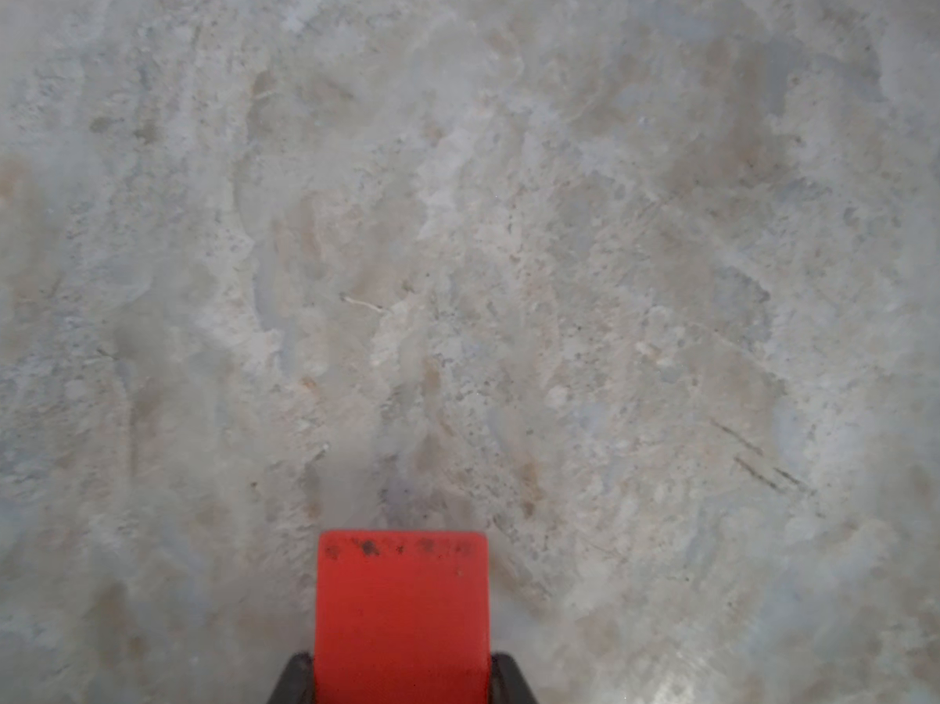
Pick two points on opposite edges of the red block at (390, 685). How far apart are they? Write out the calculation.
Real span ≈ 2.9 cm
Edge pixels: (315, 685), (488, 685)
Span in pixels = 488 − 315 = 173 px
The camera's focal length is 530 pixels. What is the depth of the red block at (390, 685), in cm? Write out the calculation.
Distance from the camera = focal length × real span / span in pixels = 530 × 2.9 / 173 = 8.9 cm
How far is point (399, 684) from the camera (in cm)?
8.7
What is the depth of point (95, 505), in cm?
12.4
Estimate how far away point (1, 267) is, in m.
0.136
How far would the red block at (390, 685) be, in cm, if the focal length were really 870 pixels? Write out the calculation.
Distance from the camera = focal length × real span / span in pixels = 870 × 2.9 / 173 = 14.6 cm
